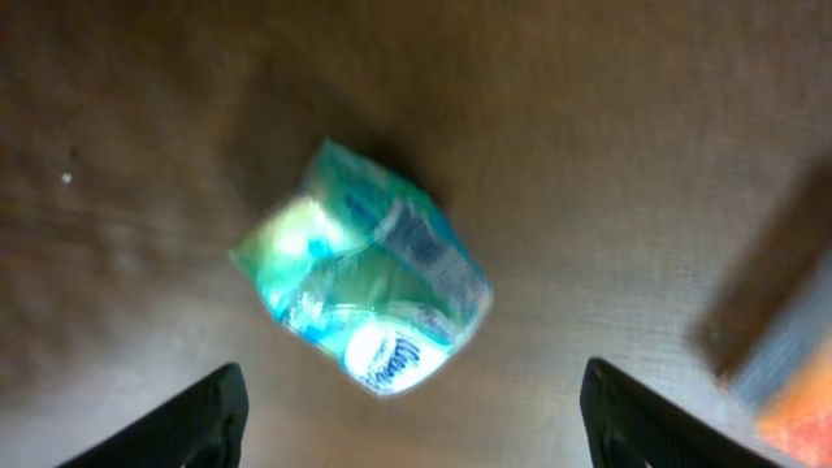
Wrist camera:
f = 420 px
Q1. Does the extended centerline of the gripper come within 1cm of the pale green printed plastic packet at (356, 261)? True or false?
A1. False

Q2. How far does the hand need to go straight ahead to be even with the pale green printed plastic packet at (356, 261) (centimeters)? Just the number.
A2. 2.3

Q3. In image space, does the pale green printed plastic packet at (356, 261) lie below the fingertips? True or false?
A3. False

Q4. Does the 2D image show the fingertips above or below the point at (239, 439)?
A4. Above

